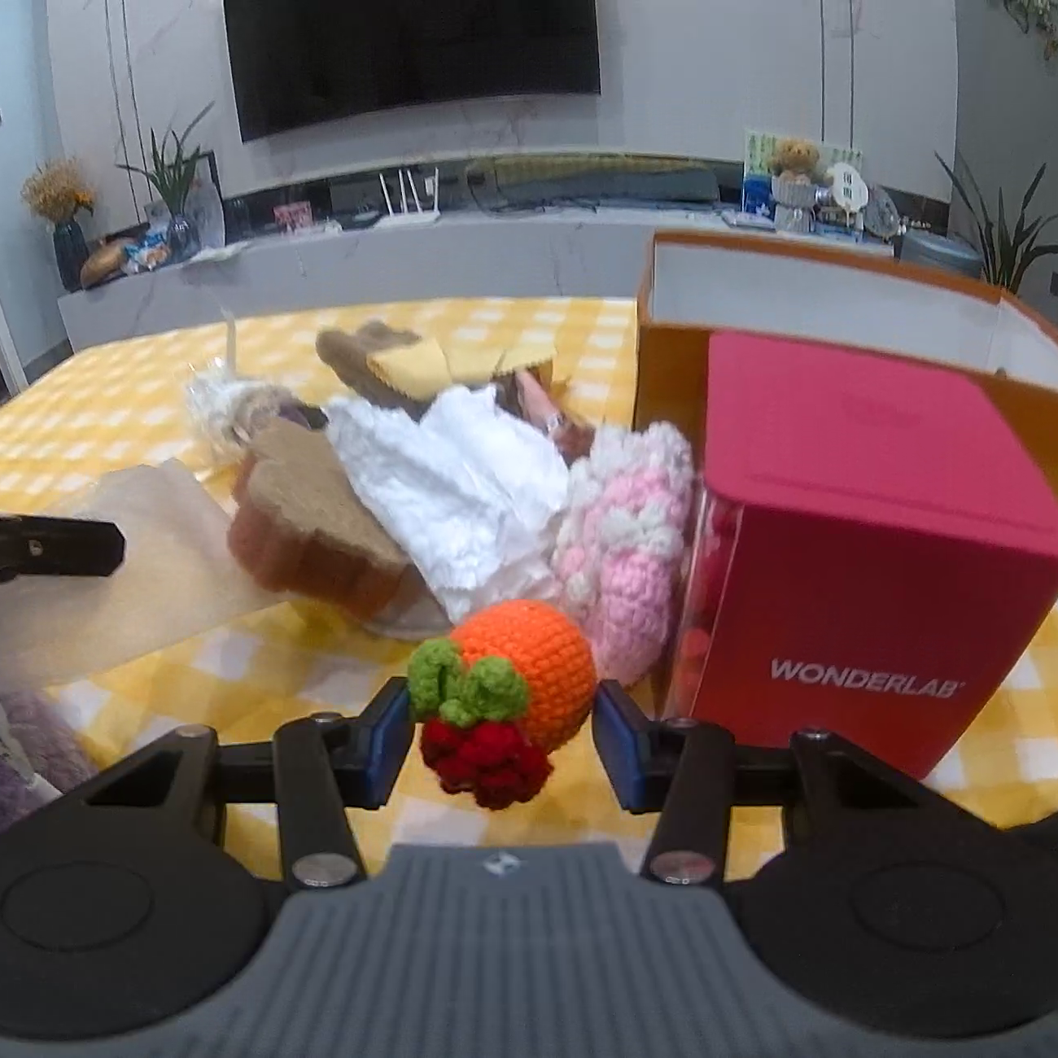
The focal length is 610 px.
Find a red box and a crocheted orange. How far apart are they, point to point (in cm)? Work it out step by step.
Red box: at (883, 553), depth ≈ 12.8 cm
Crocheted orange: at (535, 637), depth ≈ 11.7 cm
Gap in the image plane ≈ 8.7 cm
Depth gap = 12.8 - 11.7 = 1.1 cm
Straight-line distance = sqrt(gap in the image plane^2 + depth gap^2) = sqrt(8.7^2 + 1.1^2) = 8.8 cm
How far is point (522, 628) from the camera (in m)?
0.120
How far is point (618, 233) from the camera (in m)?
1.498
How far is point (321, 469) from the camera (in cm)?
24.5
